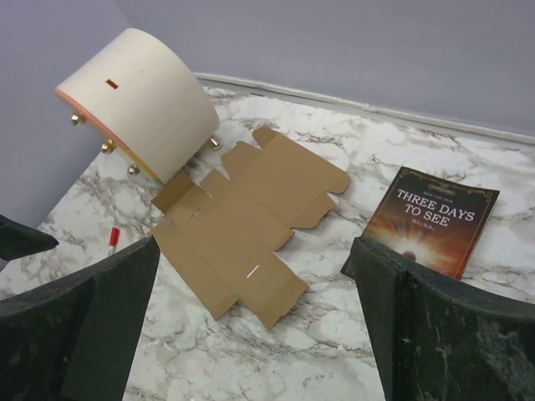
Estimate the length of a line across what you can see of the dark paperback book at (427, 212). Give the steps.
True span ~ 14.2 cm
Endpoints: (385, 193), (479, 236)
Span in pixels = sqrt((479 - 385)**2 + (236 - 193)**2) = 103 px
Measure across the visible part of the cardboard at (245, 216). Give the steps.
True span ~ 33.9 cm
Endpoints: (198, 297), (290, 140)
Span in pixels = sqrt((290 - 198)**2 + (297 - 140)**2) = 182 px
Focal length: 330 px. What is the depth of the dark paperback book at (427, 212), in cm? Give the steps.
Distance from the camera = focal length * true span / span in pixels = 330 * 14.2 / 103 = 45.5 cm
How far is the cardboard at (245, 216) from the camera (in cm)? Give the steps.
Distance from the camera = focal length * true span / span in pixels = 330 * 33.9 / 182 = 61.5 cm
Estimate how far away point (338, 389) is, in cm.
42.4
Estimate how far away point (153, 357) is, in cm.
52.4
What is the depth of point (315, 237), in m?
0.54
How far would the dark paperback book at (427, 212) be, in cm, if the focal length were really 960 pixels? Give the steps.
Distance from the camera = focal length * true span / span in pixels = 960 * 14.2 / 103 = 132.3 cm
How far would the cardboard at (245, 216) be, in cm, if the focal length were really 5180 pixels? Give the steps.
Distance from the camera = focal length * true span / span in pixels = 5180 * 33.9 / 182 = 964.8 cm
